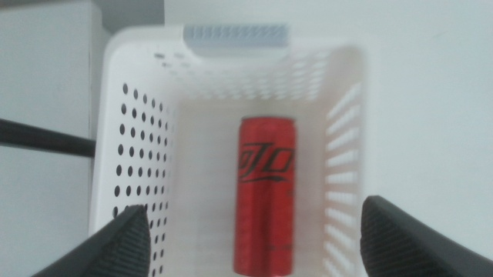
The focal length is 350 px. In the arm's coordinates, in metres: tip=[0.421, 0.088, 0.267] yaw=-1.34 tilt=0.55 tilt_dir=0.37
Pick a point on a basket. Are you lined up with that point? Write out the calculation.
Basket: pixel (139, 154)
Spot straight below the gripper: (272, 213)
Offset right in the image ≈ -0.109 m
Offset up in the image ≈ 0.051 m
Image right, in the arm's axes = (cos(yaw), sin(yaw)) = (cos(-1.34), sin(-1.34)) = (0.229, -0.973)
Image up, in the arm's axes = (-sin(yaw), cos(yaw)) = (0.973, 0.229)
Move = offset right × image right + offset up × image up = -0.109 × (0.229, -0.973) + 0.051 × (0.973, 0.229) = (0.025, 0.118) m
New position = tip + move = (0.421, 0.088) + (0.025, 0.118) = (0.446, 0.206) m
Length of the move = √(0.025² + 0.118²) = 0.121 m
Lined up (within 0.02 m)? 0.121 ≥ 0.02, so no
